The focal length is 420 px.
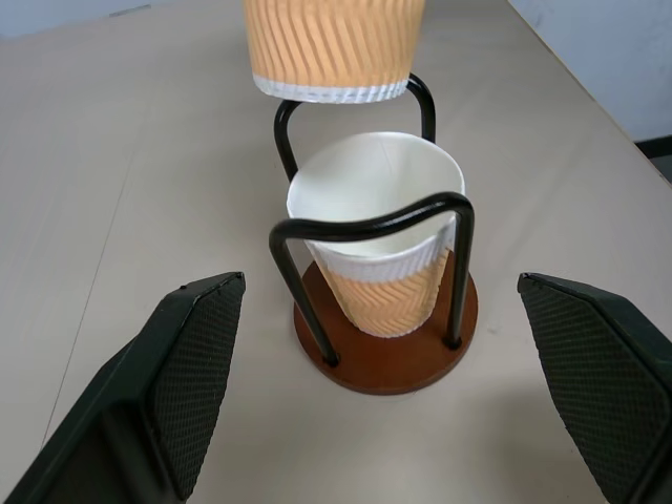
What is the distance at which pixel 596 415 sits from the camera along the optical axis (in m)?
0.073

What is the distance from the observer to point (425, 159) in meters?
0.180

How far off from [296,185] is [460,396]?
14.1 centimetres

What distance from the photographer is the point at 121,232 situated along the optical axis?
0.329 metres

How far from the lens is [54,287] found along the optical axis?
30.9cm

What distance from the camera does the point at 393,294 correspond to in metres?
0.173

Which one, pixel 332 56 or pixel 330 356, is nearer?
pixel 332 56

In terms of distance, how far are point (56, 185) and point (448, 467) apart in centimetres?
40.2

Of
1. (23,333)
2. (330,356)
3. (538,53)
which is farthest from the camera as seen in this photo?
(538,53)

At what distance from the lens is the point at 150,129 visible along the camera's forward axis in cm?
40.4

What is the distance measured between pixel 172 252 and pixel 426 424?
0.704 ft

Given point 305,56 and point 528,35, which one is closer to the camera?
point 305,56

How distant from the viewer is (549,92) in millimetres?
338

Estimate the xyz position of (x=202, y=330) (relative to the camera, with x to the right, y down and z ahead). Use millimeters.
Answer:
(-25, 14, 78)

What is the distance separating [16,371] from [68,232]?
0.389 feet

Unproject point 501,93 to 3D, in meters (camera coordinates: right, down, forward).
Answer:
(0.138, -0.135, 0.346)

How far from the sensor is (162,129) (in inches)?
15.76

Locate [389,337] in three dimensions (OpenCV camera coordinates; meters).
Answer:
(0.028, 0.045, 0.224)

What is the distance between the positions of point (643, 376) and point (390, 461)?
0.552 ft

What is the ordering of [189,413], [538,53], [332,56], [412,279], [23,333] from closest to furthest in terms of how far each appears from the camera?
1. [189,413]
2. [332,56]
3. [412,279]
4. [23,333]
5. [538,53]

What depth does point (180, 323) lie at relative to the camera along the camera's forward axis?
2.78 inches

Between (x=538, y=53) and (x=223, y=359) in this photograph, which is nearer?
(x=223, y=359)

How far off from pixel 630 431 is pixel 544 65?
378mm
